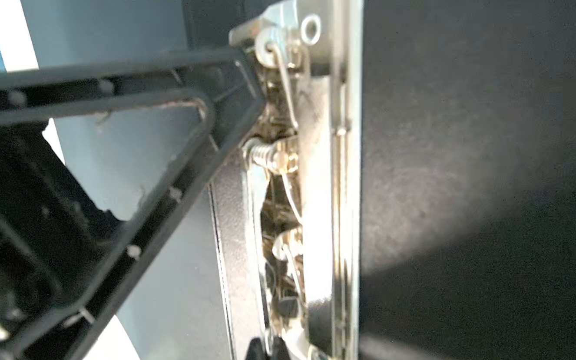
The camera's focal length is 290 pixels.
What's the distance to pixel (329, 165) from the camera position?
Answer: Depth: 7.2 centimeters.
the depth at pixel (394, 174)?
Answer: 6.5 centimeters from the camera.
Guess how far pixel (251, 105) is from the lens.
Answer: Roughly 7.4 centimeters from the viewpoint.
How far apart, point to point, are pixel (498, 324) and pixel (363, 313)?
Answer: ~3.1 centimeters
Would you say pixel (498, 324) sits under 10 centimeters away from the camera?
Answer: yes
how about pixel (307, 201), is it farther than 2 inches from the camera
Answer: yes
